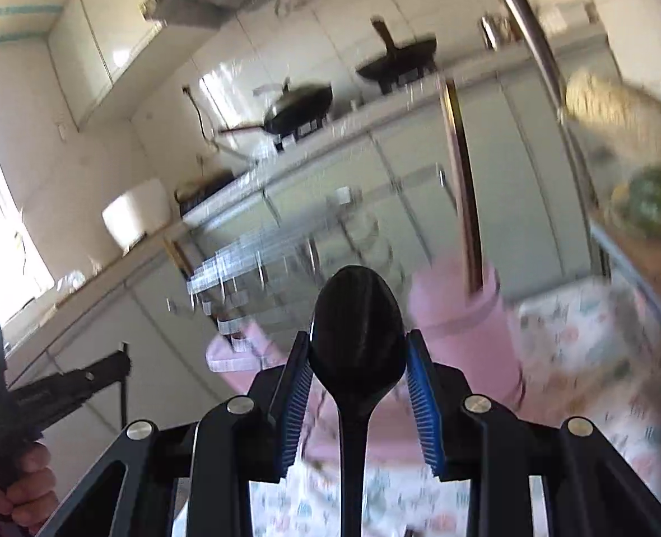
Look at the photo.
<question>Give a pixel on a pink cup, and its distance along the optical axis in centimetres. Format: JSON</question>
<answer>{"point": [467, 322], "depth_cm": 18.8}</answer>
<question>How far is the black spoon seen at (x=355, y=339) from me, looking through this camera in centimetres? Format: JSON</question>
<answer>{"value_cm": 11.6}</answer>
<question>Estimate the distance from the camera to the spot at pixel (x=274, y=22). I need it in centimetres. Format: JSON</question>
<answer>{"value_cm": 126.7}</answer>
